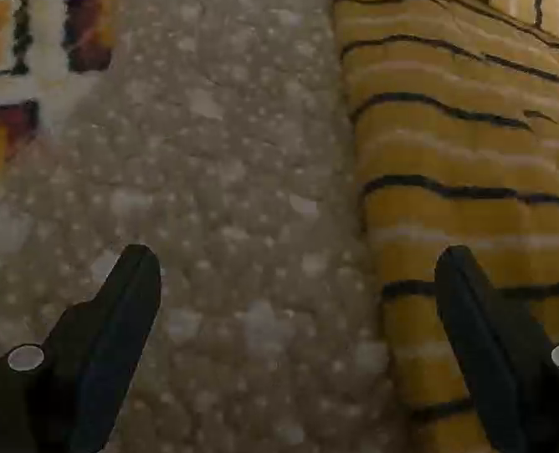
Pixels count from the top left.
Q1. Does the point at (155, 100) appear deeper in the image than the point at (279, 27)?
[A] Yes
[B] No
A1. [B] No

Q2. Does the point at (337, 145) appear deeper in the image than the point at (435, 337)?
[A] Yes
[B] No
A2. [A] Yes

Q3. Does the point at (422, 450) appear deeper in the image than the bed located at (219, 94)?
[A] No
[B] Yes
A3. [A] No

